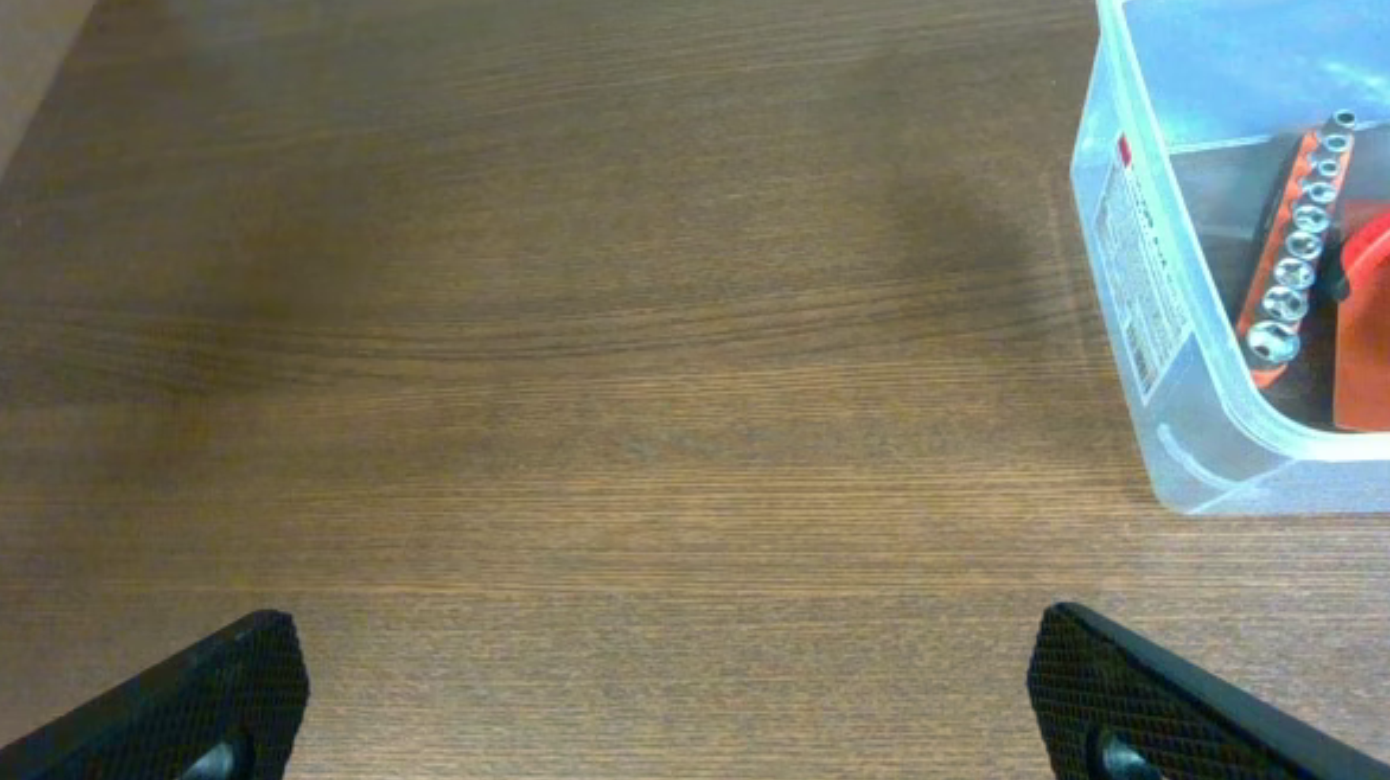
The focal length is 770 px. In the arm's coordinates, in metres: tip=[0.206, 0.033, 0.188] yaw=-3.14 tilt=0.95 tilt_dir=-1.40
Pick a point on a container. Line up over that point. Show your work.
Container: pixel (1258, 39)
Spot straight below the gripper: (797, 726)
Error right in the picture ≈ 0.186 m
Error up in the picture ≈ 0.228 m
Picture right, in the arm's axes = (cos(yaw), sin(yaw)) = (cos(-3.14), sin(-3.14)) = (-1.000, -0.002)
Picture up, in the arm's axes = (-sin(yaw), cos(yaw)) = (0.002, -1.000)
Move = error right · picture right + error up · picture up = 0.186 · (-1.000, -0.002) + 0.228 · (0.002, -1.000) = (-0.186, -0.228) m
New position = tip + move = (0.206, 0.033) + (-0.186, -0.228) = (0.020, -0.195) m
Distance to move = √((-0.186)² + (-0.228)²) = 0.294 m
Lined up before the move (within 0.02 m)? 0.294 ≥ 0.02, so no
